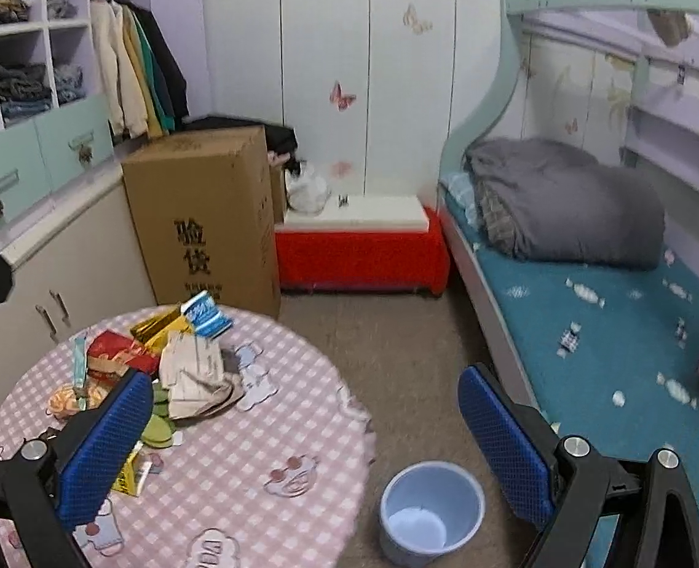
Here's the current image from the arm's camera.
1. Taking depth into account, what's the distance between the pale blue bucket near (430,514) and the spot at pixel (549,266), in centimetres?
The distance separating the pale blue bucket near (430,514) and the spot at pixel (549,266) is roughly 95.4 centimetres.
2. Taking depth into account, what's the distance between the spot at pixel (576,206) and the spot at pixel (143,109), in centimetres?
The distance separating the spot at pixel (576,206) and the spot at pixel (143,109) is roughly 164.0 centimetres.
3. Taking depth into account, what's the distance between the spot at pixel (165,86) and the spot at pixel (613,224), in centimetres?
The distance separating the spot at pixel (165,86) and the spot at pixel (613,224) is roughly 180.0 centimetres.
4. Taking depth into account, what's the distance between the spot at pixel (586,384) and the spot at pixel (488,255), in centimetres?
The distance separating the spot at pixel (586,384) and the spot at pixel (488,255) is roughly 64.9 centimetres.
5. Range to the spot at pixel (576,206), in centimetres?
Along the camera's viewing axis, the spot at pixel (576,206) is 121.0 centimetres out.
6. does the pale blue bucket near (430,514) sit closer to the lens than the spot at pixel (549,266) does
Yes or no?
yes
